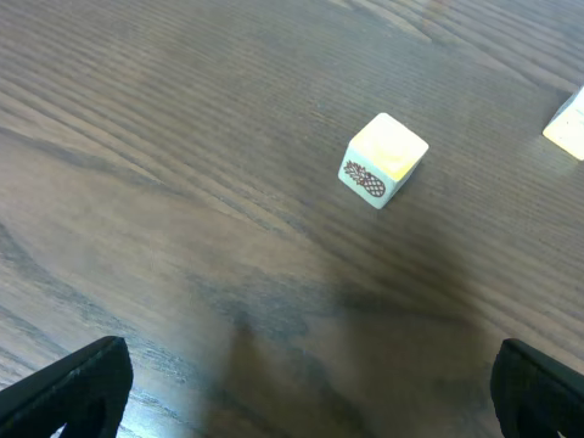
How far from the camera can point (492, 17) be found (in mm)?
284

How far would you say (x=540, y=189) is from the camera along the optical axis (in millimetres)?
220

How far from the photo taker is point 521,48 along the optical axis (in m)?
0.273

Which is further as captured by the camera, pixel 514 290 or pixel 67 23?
pixel 67 23

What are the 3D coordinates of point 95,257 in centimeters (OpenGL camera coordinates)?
(-8.8, -1.7, -18.0)

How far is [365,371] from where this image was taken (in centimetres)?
16.9

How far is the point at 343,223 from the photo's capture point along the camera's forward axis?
0.199 meters

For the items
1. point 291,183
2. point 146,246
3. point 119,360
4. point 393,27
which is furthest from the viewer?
point 393,27

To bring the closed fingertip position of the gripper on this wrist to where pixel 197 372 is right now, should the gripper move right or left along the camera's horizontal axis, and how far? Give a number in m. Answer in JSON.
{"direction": "left", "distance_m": 0.042}

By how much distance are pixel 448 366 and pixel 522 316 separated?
4.8 cm

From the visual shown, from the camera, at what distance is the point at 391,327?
0.586ft

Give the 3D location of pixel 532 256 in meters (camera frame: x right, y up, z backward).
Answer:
(0.126, -0.020, -0.201)

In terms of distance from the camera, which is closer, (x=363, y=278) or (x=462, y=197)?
(x=363, y=278)

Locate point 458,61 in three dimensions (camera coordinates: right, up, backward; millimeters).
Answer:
(111, 106, -259)

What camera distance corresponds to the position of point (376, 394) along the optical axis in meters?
0.166

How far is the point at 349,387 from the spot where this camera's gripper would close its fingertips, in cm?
8.3

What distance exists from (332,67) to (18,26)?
185 millimetres

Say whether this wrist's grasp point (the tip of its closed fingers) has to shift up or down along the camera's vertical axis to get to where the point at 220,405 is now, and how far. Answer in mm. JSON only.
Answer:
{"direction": "down", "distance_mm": 41}

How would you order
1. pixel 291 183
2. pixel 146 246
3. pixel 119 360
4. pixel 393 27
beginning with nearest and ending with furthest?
pixel 119 360 → pixel 146 246 → pixel 291 183 → pixel 393 27

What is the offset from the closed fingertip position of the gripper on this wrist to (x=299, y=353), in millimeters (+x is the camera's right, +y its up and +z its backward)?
(0, -24, -75)

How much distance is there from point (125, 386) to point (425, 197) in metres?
0.168

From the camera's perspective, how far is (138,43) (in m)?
0.238

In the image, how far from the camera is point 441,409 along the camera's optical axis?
0.543ft

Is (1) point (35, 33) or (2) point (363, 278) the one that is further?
(1) point (35, 33)

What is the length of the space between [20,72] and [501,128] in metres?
0.279

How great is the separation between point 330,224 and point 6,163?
0.161 m

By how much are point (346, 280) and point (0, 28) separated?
24.2 cm
